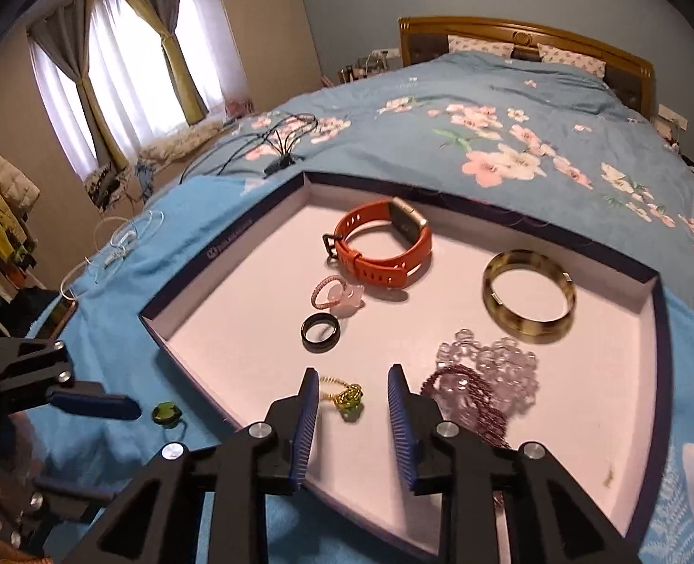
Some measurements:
Point 579,202 or the dark blue tray seen at 227,255: which one is farther away from the camera?
point 579,202
depth check: point 267,276 vs point 430,380, which is farther
point 267,276
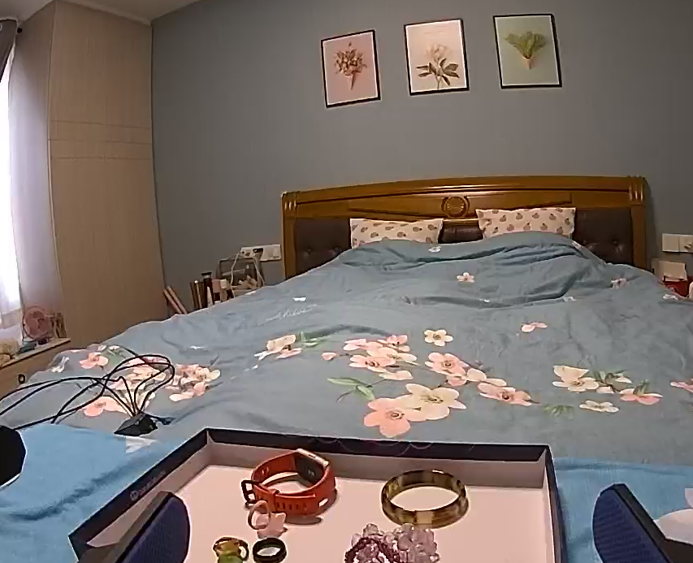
Point 620,231 or point 162,376: which one is farther away from the camera?
point 620,231
depth check: point 62,309 vs point 519,309, which is farther
point 62,309
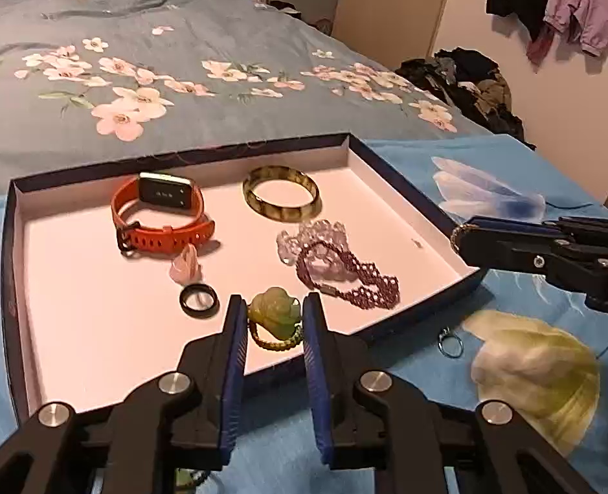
The floral duvet seen at 113,45 or the tray seen at 15,240: which one is farther away from the camera?
floral duvet
depth check: point 599,74 vs point 170,338, which is farther
point 599,74
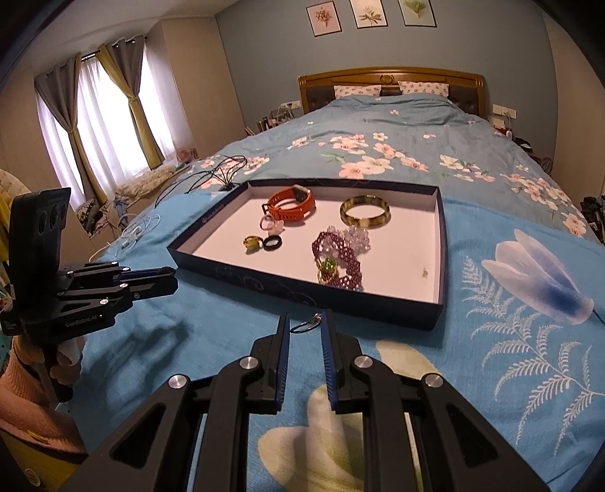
Point 180,322 or point 141,201: which one is farther away from the camera?
point 141,201
depth check: point 483,299 vs point 340,70, which is farther
point 340,70
